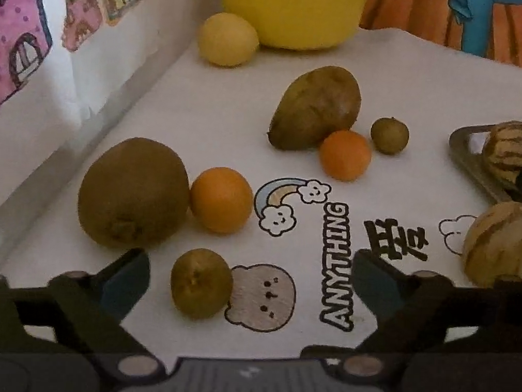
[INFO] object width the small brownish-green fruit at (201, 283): 0.027 meters
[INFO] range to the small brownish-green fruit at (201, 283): 0.151 meters
